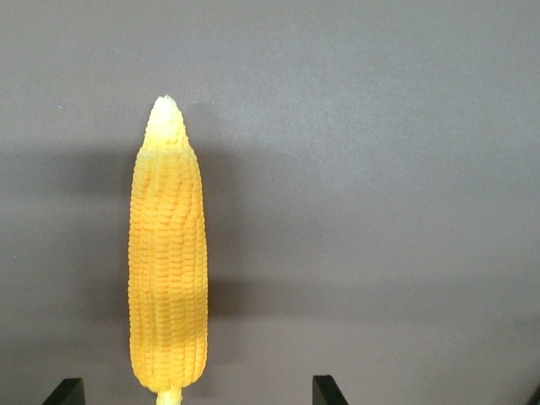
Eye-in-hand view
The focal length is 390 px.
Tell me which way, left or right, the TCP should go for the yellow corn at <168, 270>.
Compared with the jaws, the yellow corn at <168, 270> is off to the left.
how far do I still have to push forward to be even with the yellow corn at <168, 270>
For the fingertips to be even with the yellow corn at <168, 270>, the arm must advance 2.6in.
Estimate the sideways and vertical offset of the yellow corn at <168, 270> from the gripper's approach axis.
To center the yellow corn at <168, 270> on the tool axis, the gripper moves 0.9in left and 1.4in up.
